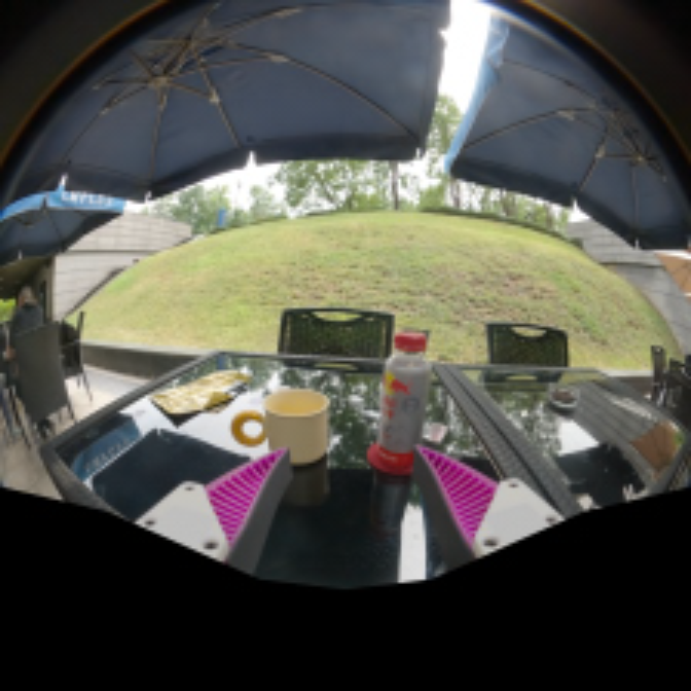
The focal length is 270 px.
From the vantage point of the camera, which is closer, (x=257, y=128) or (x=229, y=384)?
(x=229, y=384)

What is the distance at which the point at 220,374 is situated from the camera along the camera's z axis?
25.47 inches

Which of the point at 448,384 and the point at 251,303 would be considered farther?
the point at 251,303

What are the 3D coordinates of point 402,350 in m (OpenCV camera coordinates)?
(0.070, 0.006, 0.329)

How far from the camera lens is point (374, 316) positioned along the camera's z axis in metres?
1.139

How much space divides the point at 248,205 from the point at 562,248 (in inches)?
237.33

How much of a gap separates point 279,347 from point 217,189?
485.0 centimetres

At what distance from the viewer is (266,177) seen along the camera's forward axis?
4.060 meters

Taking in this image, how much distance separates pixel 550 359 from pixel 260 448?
1181mm

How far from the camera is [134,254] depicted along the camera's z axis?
422.3 cm

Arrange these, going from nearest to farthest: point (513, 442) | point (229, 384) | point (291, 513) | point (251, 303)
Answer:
point (291, 513), point (513, 442), point (229, 384), point (251, 303)

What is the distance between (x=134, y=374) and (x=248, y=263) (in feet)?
8.086

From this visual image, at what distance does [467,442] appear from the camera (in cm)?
40.2

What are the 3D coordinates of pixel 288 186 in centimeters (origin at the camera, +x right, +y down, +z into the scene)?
(-101.4, -278.2, 408.6)

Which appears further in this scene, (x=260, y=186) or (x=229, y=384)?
(x=260, y=186)

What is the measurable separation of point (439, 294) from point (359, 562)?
141.15 inches

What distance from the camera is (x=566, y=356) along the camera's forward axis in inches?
36.66

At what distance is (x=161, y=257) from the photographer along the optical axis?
4424mm

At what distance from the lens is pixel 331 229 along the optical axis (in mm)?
4191

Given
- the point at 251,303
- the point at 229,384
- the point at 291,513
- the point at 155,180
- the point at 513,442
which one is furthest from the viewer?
the point at 251,303

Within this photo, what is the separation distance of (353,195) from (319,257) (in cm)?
127.6

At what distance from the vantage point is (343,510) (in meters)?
0.264

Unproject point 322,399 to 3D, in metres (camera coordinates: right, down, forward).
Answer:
(-0.034, 0.078, 0.379)
